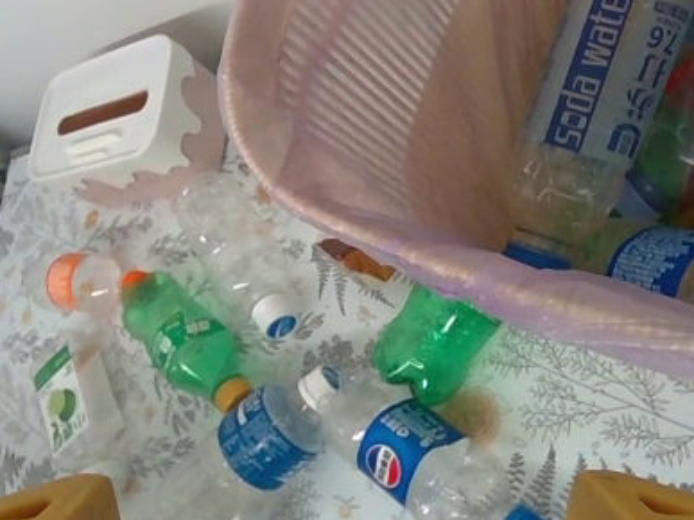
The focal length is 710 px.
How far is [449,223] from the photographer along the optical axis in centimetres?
32.4

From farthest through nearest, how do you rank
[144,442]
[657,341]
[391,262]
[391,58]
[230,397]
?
1. [144,442]
2. [230,397]
3. [391,58]
4. [391,262]
5. [657,341]

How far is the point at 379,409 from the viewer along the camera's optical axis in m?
0.444

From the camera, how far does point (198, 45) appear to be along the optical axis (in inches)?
29.04

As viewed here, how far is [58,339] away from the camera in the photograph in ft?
2.423

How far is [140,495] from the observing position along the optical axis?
0.608 m

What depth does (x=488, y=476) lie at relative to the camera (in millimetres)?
431

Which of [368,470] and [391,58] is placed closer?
[391,58]

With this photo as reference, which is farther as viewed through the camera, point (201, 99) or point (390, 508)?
point (201, 99)

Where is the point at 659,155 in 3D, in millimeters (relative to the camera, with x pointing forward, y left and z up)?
(343, -152, 51)

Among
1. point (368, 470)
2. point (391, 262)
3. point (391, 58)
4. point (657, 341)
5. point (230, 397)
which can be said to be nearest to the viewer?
point (657, 341)

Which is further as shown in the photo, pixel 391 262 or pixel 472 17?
pixel 472 17

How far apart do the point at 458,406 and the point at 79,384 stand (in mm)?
353

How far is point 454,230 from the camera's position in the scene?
1.075ft

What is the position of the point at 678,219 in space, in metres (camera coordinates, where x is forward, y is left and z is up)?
(0.344, -0.161, 0.020)

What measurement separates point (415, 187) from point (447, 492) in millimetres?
194

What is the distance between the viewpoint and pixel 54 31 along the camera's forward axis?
73.1 centimetres

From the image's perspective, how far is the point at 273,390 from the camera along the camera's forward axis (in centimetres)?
50.2

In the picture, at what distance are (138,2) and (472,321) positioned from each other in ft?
1.527

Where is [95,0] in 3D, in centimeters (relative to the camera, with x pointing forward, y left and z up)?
(67.8, 24.4, 25.2)

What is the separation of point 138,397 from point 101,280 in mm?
113

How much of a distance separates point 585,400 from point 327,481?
194 millimetres

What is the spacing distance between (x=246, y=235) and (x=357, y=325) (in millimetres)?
143
